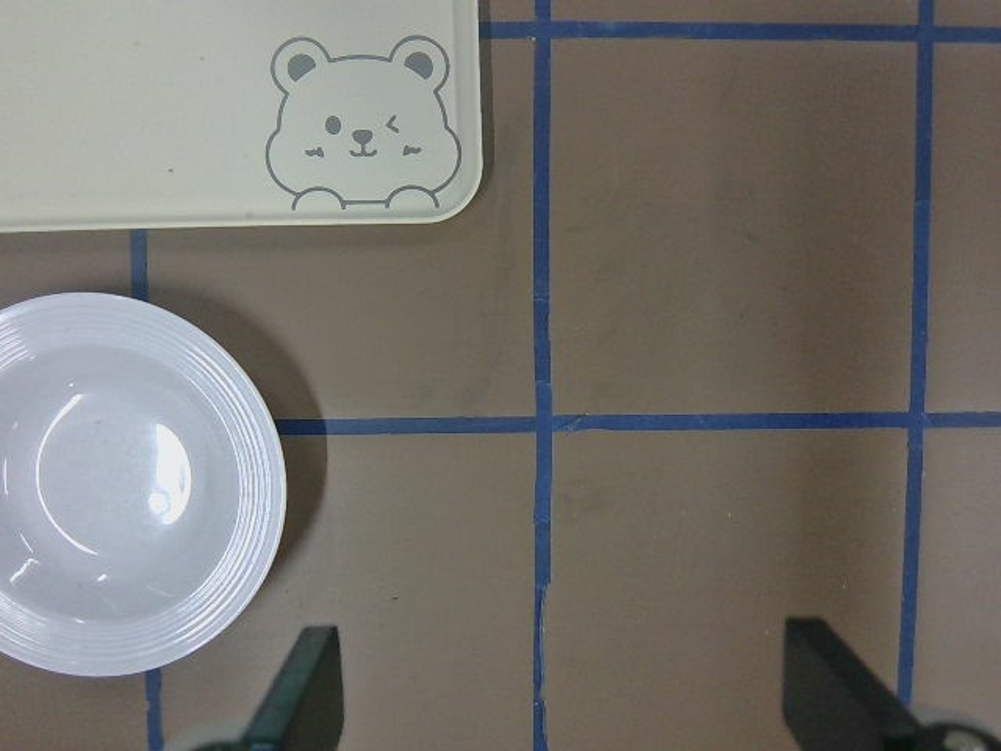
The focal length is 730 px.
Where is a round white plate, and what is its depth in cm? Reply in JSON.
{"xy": [125, 484], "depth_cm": 44.9}
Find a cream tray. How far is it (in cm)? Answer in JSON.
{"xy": [157, 111], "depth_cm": 43.3}
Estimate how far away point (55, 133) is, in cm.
43.2
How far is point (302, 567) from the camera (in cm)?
46.5
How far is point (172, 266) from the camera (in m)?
0.44
